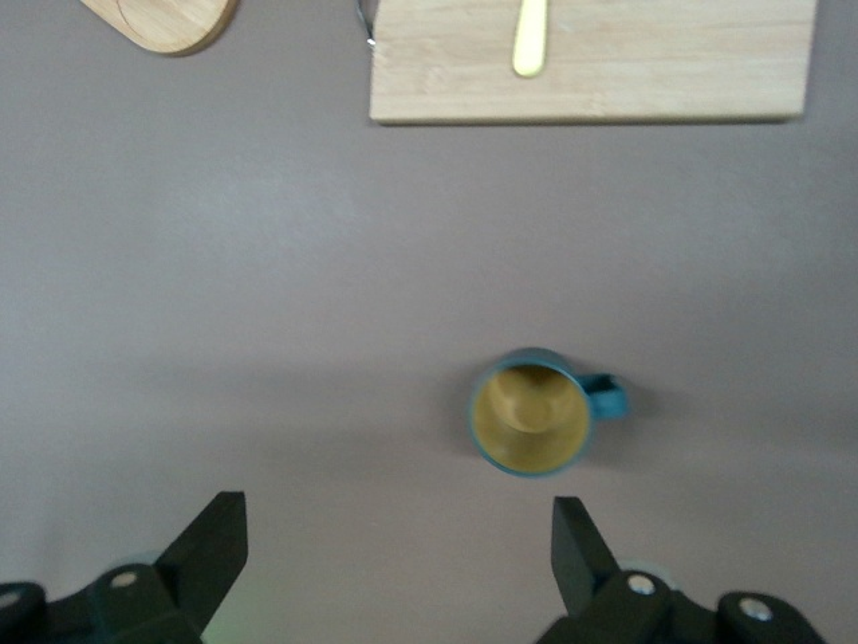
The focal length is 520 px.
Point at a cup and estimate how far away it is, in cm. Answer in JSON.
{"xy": [534, 409], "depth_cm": 44.0}
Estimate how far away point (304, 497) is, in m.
0.500
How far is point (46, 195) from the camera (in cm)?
54.1
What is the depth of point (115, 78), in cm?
51.3
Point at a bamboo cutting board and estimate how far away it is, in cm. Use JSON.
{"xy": [624, 59], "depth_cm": 39.5}
